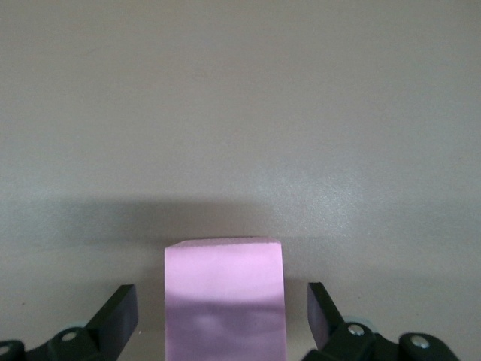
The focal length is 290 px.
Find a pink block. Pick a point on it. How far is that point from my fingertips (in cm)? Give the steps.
Where the fingertips would meet: at (223, 287), depth ≈ 16.4 cm
Pink block: at (226, 310), depth ≈ 13.9 cm
Forward = object depth - fingertip depth = 13.9 - 16.4 = -2.5 cm
Right of the fingertips ≈ 0.3 cm
Down from the fingertips ≈ 0.2 cm
Distance = √(forward² + right² + down²) = √((-2.5)² + 0.3² + 0.2²) = 2.5 cm
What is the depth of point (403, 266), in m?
0.200
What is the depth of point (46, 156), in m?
0.207
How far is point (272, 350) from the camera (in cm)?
13.7
